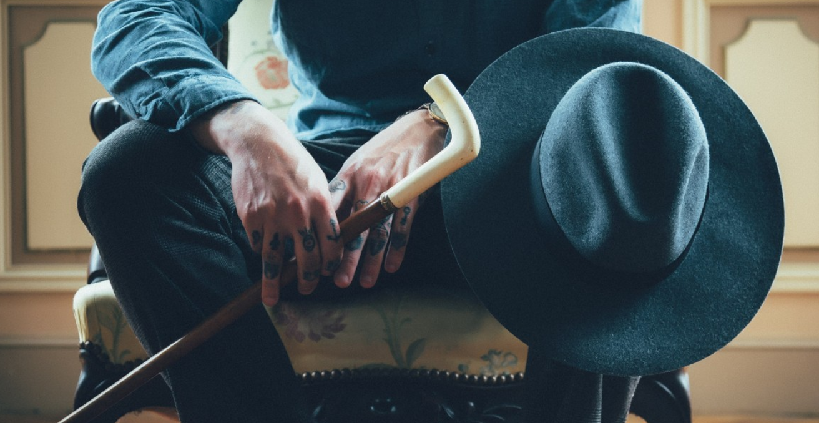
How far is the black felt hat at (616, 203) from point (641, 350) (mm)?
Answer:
Straight line: 162 millimeters.
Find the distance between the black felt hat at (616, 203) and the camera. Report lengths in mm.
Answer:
Roughly 961 millimeters.
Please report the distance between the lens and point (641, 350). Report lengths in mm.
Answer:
Close to 1010 millimeters.
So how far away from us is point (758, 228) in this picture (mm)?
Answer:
The camera is 1048 millimeters from point (758, 228).
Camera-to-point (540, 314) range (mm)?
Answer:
I'd say 1012 millimeters.
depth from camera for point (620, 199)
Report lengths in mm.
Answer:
About 962 millimeters from the camera.
